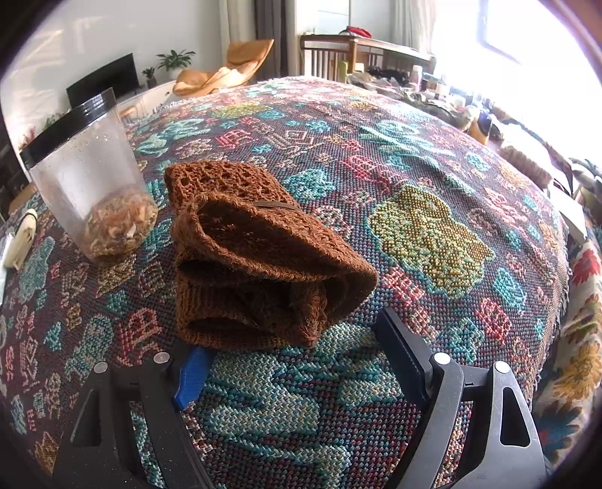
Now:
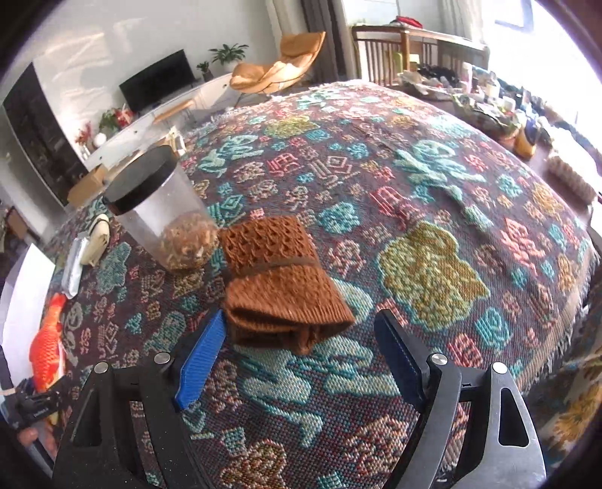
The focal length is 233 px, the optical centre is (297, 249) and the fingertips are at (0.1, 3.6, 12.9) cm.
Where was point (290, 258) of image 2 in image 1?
[273, 202]
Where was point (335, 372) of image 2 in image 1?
[350, 376]
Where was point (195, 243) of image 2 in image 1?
[126, 221]
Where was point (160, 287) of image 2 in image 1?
[82, 285]
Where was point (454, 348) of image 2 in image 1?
[482, 315]
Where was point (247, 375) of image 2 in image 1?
[212, 403]
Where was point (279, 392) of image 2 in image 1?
[271, 423]
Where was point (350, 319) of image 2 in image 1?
[373, 272]
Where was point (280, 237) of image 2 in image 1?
[256, 179]
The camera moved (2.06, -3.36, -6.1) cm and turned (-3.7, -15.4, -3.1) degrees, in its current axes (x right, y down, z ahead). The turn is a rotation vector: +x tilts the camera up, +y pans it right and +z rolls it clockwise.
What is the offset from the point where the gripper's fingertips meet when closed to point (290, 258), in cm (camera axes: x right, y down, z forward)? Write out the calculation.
Same point in image 1: (273, 202)
Lens distortion: small
Corrected for the turn = (273, 202) rotated by (3.7, 15.4, 3.1) degrees = (339, 186)
Shift in y = 186 - 258 = -72 px
Pixels from centre = 186 - 249 = -63 px
Depth = (focal length · move down - pixels from centre · move ahead) / shift = (233 · (-3.36) - (-63) · (-6.1)) / (-72) = (-782.88 - 384.3) / (-72) = -1167.18 / (-72) = 16.2 cm
Right of the camera = (x - centre x) · depth / focal length = (290 - 297) · 16.2 / 233 = -0.5 cm
Down from the camera = (y - centre y) · depth / focal length = (258 - 249) · 16.2 / 233 = 0.6 cm
Offset = (right, down, depth) - fingertips = (-0.5, 0.6, 16.2) - (0.1, 3.6, 12.9) = (-0.6, -3.0, 3.3) cm
Would closing now pinch that exact spot? no
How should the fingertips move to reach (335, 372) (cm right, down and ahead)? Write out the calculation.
Same point in image 1: (350, 376)
Lens distortion: large, but it mostly cancels out here
Corrected for the turn = (350, 376) rotated by (3.7, 15.4, 3.1) degrees = (411, 373)
Shift in x = 411 - 335 = 76 px
Pixels from centre = 411 - 297 = 114 px
Depth = (focal length · move right - pixels from centre · move ahead) / shift = (233 · 2.06 - 114 · (-6.1)) / 76 = (479.98 - (-695.4)) / 76 = 1175.38 / 76 = 15.5 cm
Right of the camera ≈ 2.8 cm
Down from the camera ≈ 9.3 cm
Offset = (right, down, depth) - fingertips = (2.8, 9.3, 15.5) - (0.1, 3.6, 12.9) = (2.7, 5.7, 2.6) cm
Would closing now pinch that exact spot? no
